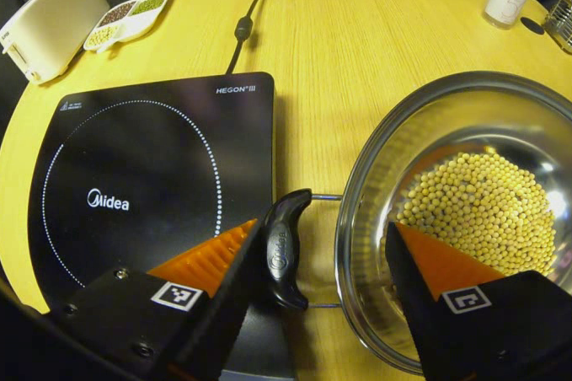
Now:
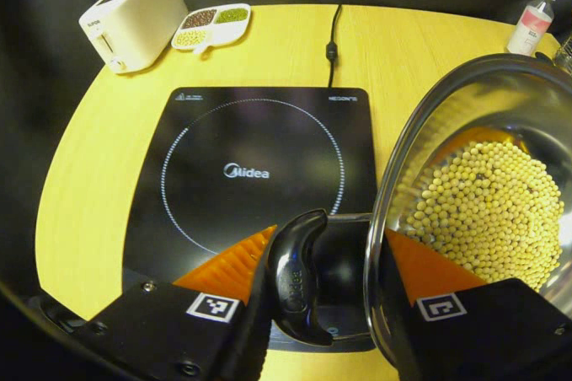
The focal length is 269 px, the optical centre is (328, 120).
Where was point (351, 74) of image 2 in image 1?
[271, 55]
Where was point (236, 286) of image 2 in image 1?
on the gripper
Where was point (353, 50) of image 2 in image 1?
[279, 26]
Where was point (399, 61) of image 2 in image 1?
[340, 35]
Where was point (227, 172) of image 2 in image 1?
[88, 201]
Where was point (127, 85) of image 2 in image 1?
[44, 96]
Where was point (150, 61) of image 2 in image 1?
[62, 66]
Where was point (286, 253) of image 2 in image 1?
on the gripper
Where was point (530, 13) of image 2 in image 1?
out of view
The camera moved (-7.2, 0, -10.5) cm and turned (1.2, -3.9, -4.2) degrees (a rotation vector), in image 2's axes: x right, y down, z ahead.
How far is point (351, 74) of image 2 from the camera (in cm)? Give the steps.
Match in image 1: (271, 55)
Lens distortion: too large to triangulate
Estimated depth ≈ 39.9 cm
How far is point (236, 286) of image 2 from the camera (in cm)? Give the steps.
Match in image 1: it moves with the camera, so can't triangulate
Estimated depth ≈ 7.8 cm
